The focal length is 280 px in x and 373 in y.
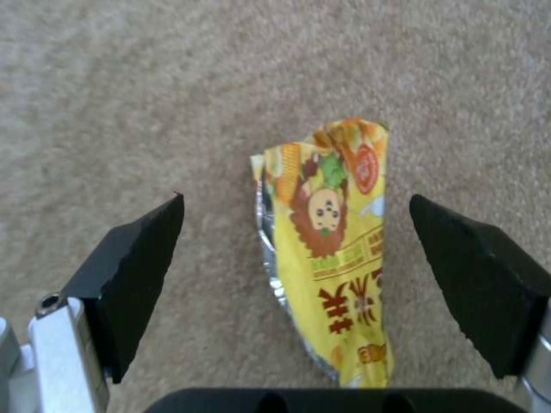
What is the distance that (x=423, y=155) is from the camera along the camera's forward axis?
0.16m

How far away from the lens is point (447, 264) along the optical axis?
9.7 centimetres

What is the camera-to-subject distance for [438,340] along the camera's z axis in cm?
13.6

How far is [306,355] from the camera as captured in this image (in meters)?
0.14

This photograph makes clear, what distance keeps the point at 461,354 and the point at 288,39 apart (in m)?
0.17

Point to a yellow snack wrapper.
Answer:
(330, 252)

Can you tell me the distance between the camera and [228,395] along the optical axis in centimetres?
4.9

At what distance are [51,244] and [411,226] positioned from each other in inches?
7.90

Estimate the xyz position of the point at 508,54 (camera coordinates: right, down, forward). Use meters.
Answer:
(0.152, -0.074, 0.177)

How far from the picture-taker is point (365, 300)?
0.443 ft

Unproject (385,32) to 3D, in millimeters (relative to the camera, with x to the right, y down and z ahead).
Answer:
(73, -88, 183)

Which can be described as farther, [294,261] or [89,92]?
[89,92]

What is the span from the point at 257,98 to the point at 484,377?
0.17 meters

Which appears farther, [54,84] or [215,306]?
[54,84]

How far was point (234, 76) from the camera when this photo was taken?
0.582 ft

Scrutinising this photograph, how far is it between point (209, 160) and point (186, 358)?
0.08 metres

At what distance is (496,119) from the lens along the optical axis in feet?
0.54

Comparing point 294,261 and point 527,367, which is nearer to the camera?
point 527,367
